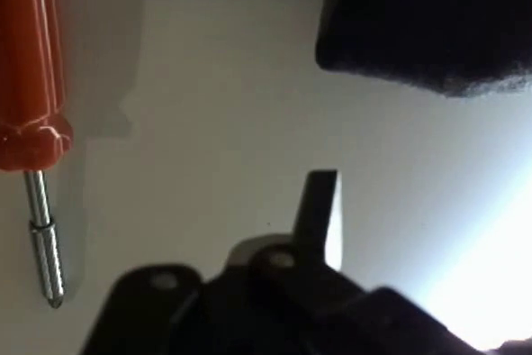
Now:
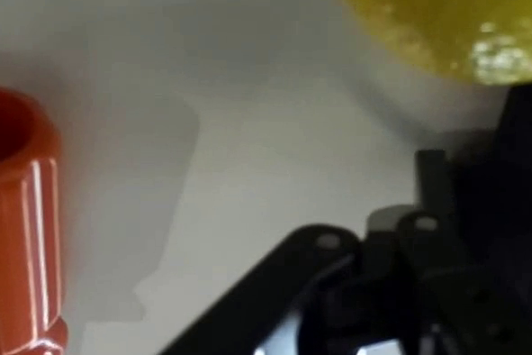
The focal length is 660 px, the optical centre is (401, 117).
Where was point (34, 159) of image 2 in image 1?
out of view
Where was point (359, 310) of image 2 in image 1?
on the gripper
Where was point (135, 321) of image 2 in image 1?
[123, 136]
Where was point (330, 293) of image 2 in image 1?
on the gripper
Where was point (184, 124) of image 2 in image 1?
out of view
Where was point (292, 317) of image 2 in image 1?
on the gripper
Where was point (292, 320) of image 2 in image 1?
on the gripper
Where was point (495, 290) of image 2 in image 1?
on the gripper
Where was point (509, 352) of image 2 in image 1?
on the gripper
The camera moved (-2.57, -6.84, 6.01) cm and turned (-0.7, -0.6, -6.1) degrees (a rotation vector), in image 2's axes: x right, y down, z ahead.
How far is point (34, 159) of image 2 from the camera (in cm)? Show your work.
Match in image 1: out of view, so can't triangulate
Depth by eye ≈ 12.5 cm
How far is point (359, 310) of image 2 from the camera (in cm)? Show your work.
Match in image 1: it moves with the camera, so can't triangulate
Depth by eye ≈ 11.7 cm
